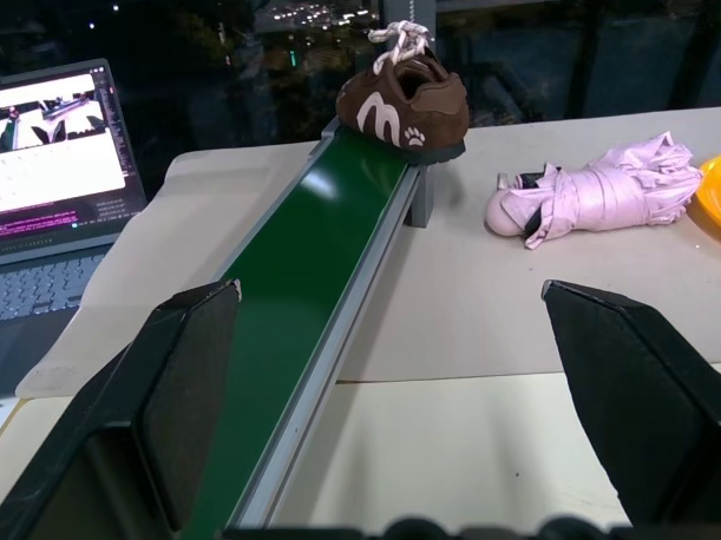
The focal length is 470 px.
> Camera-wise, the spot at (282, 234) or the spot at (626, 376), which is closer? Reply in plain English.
The spot at (626, 376) is in front.
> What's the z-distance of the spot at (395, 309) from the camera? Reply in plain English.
Roughly 344 mm.
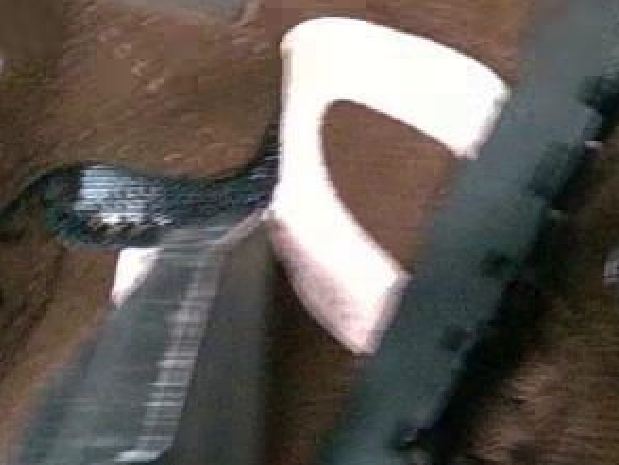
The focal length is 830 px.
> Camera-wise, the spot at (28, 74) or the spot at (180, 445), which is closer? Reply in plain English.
The spot at (180, 445) is in front.
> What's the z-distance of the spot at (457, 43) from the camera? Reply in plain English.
Roughly 110 mm.
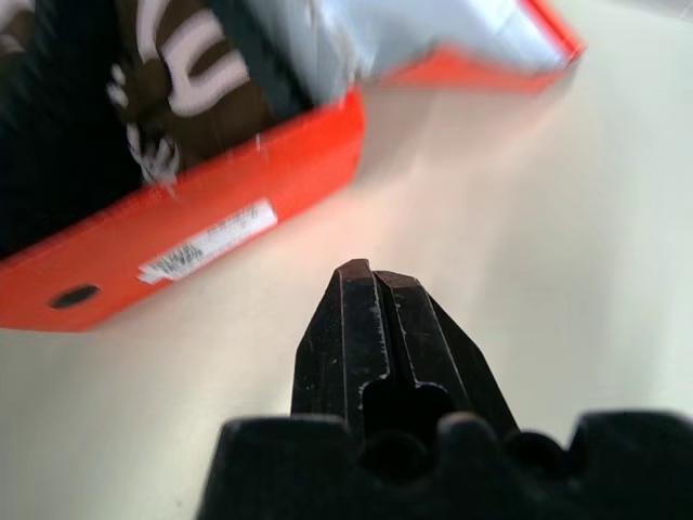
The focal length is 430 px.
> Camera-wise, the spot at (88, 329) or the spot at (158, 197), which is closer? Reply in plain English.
The spot at (158, 197) is in front.
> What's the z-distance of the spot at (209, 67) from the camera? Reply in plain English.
Roughly 157 mm.
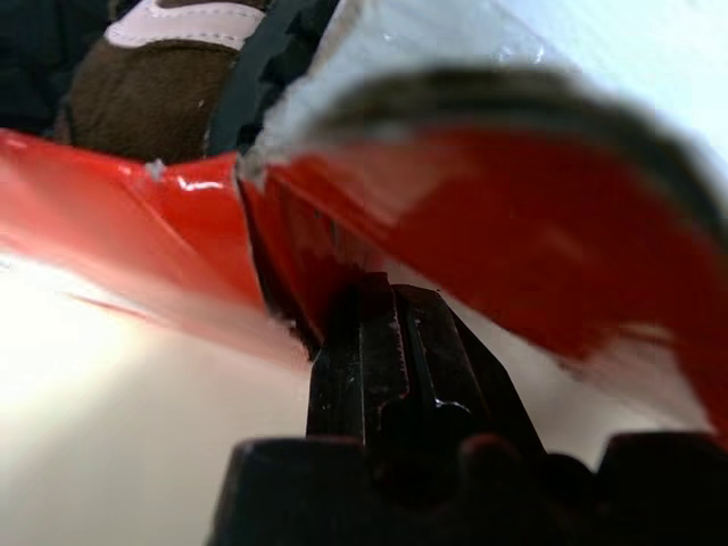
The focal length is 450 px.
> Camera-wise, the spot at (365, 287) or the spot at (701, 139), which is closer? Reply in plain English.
The spot at (365, 287) is in front.
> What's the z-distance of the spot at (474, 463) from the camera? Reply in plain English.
Roughly 56 mm.
